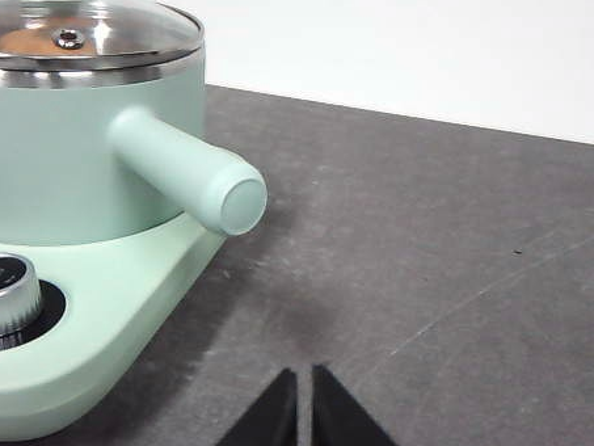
**distance from the surface at x=374, y=163 to the surface at x=394, y=155? A rough figure will do.**
Around 3 centimeters

**What's the difference between how far the surface at x=374, y=163 is and how far the surface at x=196, y=302 is from the camera? A rough figure will do.**
Around 22 centimeters

**Guess how far the surface at x=394, y=155 is from the lens. A rough figure will do.**
Around 60 centimeters

**Now find how far the surface at x=571, y=248 is from the surface at x=20, y=68. A rough figure will do.**
Around 40 centimeters

**Find the difference in distance from the camera, the surface at x=571, y=248 versus the surface at x=20, y=68. A rough figure will do.**
Around 20 centimeters

